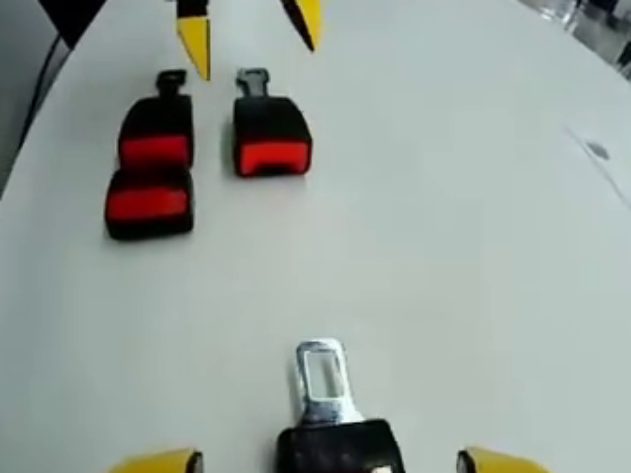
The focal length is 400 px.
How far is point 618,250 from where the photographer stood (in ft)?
1.027

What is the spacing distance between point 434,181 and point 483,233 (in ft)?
0.195

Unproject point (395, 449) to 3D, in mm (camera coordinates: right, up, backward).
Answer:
(33, -85, -142)

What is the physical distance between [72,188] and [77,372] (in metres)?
0.141

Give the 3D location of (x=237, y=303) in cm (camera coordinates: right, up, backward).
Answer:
(-4.1, -3.5, -20.6)

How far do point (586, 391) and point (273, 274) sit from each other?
0.216m

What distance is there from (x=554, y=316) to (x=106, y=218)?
294mm

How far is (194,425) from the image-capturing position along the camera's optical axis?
159 millimetres

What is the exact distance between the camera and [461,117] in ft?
1.295

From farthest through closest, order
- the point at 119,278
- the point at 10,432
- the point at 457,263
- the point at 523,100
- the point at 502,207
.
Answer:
1. the point at 523,100
2. the point at 502,207
3. the point at 457,263
4. the point at 119,278
5. the point at 10,432

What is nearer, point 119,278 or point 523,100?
point 119,278

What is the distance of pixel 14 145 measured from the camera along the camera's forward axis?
0.276 metres

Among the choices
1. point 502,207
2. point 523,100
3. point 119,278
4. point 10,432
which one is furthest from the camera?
point 523,100

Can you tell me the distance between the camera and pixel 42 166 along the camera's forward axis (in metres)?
0.256

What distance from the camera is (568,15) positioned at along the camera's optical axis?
292.6 cm

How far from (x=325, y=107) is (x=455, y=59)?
0.263 meters

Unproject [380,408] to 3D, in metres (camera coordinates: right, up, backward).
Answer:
(0.032, -0.083, -0.179)

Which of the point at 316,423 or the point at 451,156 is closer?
the point at 316,423

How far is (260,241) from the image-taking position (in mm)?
237

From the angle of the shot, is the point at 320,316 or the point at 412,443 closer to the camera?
the point at 412,443

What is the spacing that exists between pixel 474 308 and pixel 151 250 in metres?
0.198

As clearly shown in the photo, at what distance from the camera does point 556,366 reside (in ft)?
0.692

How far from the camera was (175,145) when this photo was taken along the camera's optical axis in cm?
23.7
